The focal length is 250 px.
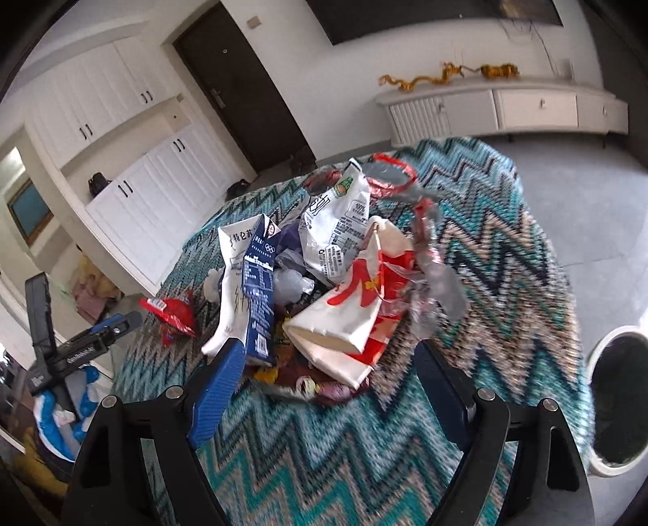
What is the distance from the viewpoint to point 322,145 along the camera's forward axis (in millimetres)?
1623

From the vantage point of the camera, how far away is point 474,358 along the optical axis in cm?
13.3

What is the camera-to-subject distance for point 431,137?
112.7 cm

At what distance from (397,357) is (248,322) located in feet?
0.359

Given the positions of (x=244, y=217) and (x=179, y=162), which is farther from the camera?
(x=179, y=162)

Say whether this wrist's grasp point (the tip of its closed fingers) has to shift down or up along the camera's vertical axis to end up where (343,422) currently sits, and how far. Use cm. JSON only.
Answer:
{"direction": "down", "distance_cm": 6.0}

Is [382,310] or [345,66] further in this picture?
[345,66]

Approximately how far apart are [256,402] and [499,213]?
280 millimetres

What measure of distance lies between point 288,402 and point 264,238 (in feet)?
0.474

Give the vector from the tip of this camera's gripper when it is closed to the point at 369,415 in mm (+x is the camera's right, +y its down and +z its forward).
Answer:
(25, 53, 11)

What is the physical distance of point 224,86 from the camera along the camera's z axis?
1.806m

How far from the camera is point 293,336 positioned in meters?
0.173

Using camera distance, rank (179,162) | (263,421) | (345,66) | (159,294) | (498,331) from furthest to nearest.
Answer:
(179,162) → (345,66) → (159,294) → (263,421) → (498,331)

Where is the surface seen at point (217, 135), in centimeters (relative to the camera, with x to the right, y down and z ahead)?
(-116.4, -146.3, 212.3)

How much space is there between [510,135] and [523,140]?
0.104 metres

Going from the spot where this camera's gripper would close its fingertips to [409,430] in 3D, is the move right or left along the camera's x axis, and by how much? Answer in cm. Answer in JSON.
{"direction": "right", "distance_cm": 4.7}

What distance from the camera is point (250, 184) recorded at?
246.0cm

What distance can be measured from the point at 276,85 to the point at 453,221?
1718 mm

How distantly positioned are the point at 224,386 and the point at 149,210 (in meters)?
2.128

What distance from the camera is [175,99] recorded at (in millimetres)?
1703

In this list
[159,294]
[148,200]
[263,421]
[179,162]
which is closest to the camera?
[263,421]

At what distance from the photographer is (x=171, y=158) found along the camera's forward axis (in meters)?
1.743

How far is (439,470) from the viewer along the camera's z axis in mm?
98

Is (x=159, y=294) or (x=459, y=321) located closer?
(x=459, y=321)

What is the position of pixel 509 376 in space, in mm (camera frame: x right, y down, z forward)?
(109, 61, 113)

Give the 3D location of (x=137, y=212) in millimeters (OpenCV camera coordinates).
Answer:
(-1485, -491, 1475)

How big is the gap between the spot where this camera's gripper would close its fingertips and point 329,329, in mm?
30
